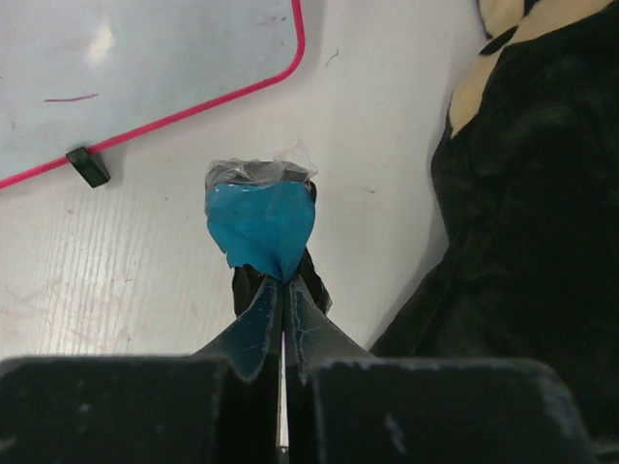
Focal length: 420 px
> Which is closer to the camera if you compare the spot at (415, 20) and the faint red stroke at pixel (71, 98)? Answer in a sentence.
Of the spot at (415, 20) and the faint red stroke at pixel (71, 98), nearest the camera position is the faint red stroke at pixel (71, 98).
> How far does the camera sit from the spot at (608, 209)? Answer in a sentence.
The camera is separated from the spot at (608, 209) by 23 centimetres.
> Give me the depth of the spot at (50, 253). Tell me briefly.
The depth of the spot at (50, 253) is 29 centimetres.
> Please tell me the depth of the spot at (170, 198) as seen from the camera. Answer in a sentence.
Looking through the camera, the spot at (170, 198) is about 31 centimetres away.
